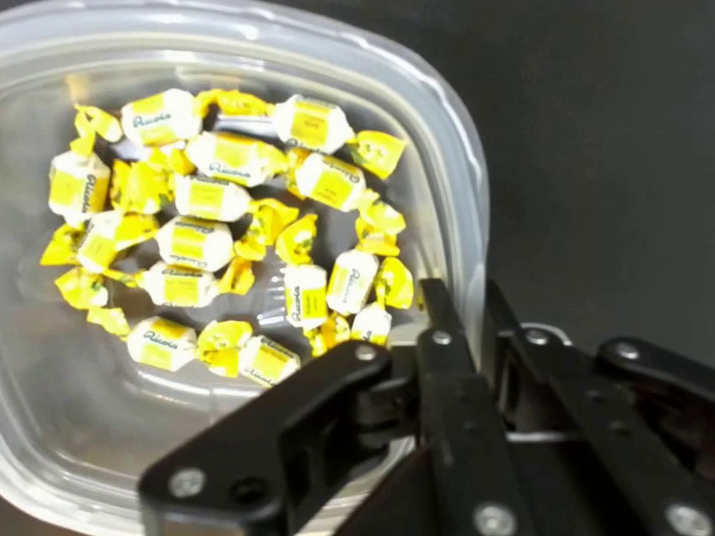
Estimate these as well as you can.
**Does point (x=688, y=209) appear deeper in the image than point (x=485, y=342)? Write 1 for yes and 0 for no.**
1

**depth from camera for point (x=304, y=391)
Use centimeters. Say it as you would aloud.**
eleven centimetres

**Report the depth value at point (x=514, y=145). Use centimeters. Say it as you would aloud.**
eighteen centimetres

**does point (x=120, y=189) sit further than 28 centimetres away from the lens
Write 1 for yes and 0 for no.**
0

